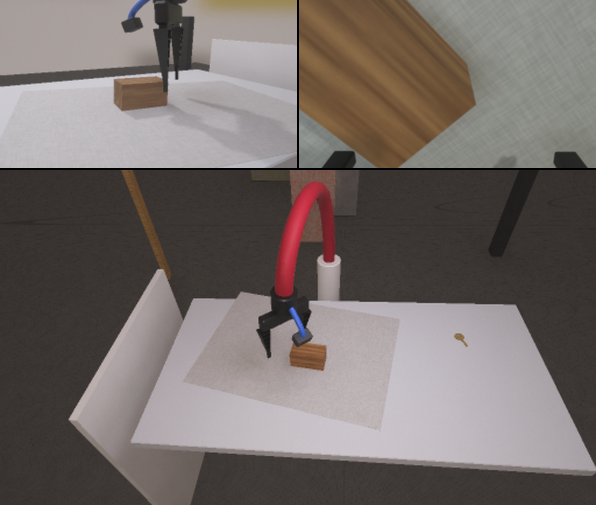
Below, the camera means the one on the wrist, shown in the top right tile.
When you look at this picture and think about how far things are from the camera, which would you say is nearer, point (568, 25) or the block @ (349, 56)?
Options: point (568, 25) | the block @ (349, 56)
the block @ (349, 56)

What's the distance from my viewpoint to point (554, 134)?
Options: 43 mm | 86 mm | 172 mm
172 mm

Are the camera and point (553, 40) separated by more than 200 mm?
Options: Yes | No
No

Could you tell me how far apart the block @ (349, 56) and point (485, 108) really are?
Options: 191 mm | 396 mm | 92 mm
92 mm

